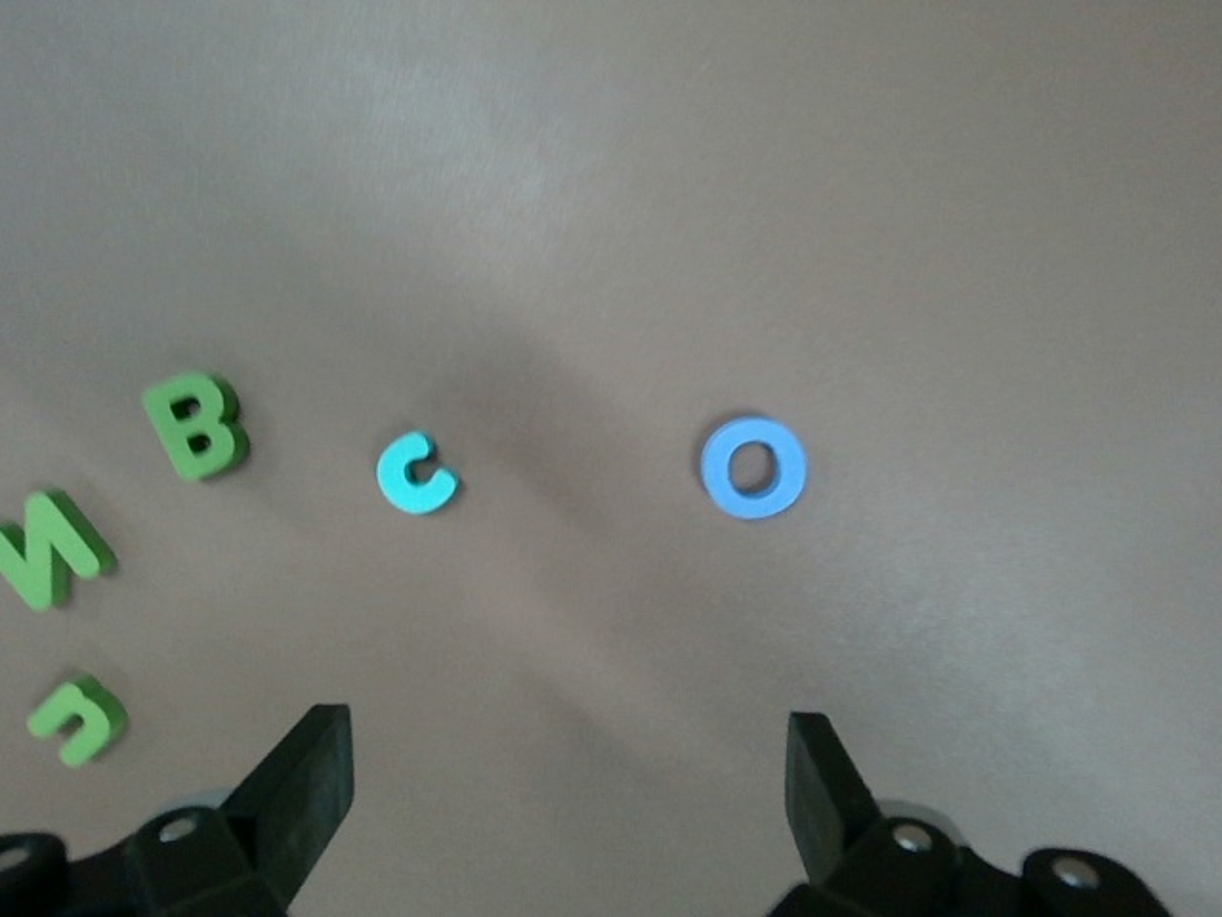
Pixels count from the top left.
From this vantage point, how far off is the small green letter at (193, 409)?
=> 23.8 centimeters
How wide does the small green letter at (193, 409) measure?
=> 2.7 centimeters
